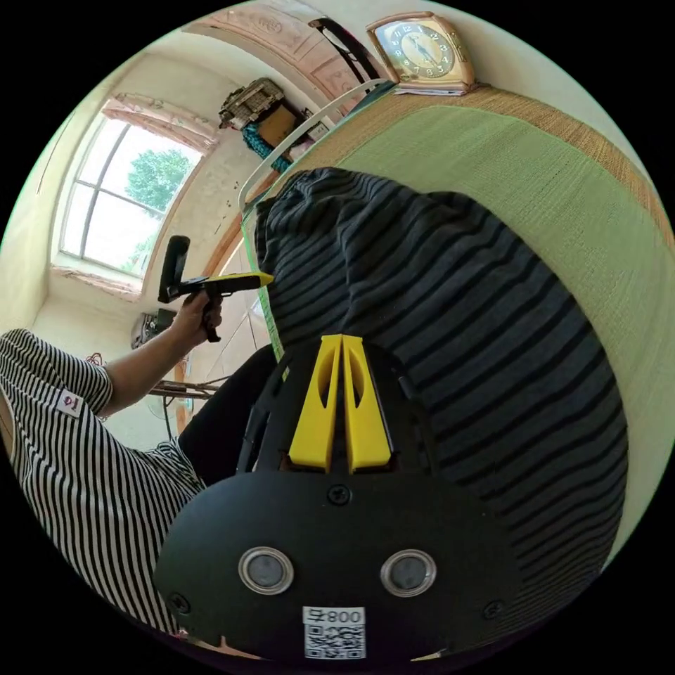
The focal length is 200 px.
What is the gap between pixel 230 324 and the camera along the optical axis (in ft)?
5.73

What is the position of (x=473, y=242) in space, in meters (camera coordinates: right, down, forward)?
(0.135, -0.104, 0.161)

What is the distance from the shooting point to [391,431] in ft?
0.22

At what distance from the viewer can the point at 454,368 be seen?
0.18 metres

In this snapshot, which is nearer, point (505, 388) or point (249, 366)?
point (505, 388)

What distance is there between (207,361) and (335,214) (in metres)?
2.39

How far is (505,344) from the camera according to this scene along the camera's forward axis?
0.14m

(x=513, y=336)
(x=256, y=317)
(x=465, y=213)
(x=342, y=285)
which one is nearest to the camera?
(x=513, y=336)

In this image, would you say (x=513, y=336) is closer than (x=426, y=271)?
Yes

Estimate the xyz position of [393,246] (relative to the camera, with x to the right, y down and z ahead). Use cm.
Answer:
(6.3, -11.8, 22.0)

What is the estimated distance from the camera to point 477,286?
0.516 ft

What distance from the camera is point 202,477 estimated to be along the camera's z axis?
279mm

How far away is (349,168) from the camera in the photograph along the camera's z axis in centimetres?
37.5

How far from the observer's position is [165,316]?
7.979 ft

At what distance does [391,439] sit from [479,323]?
157 mm

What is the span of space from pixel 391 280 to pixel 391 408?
0.600 feet

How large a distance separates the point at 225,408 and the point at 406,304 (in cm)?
37.4

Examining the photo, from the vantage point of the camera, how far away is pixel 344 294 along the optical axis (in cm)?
27.0

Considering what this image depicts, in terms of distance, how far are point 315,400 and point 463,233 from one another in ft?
0.70

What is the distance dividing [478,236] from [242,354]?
166.3cm

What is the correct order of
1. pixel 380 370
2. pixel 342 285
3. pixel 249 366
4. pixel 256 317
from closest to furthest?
pixel 380 370 → pixel 342 285 → pixel 249 366 → pixel 256 317

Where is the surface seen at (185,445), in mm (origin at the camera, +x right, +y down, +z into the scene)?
(-339, 220, 320)

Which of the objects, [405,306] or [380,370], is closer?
[380,370]
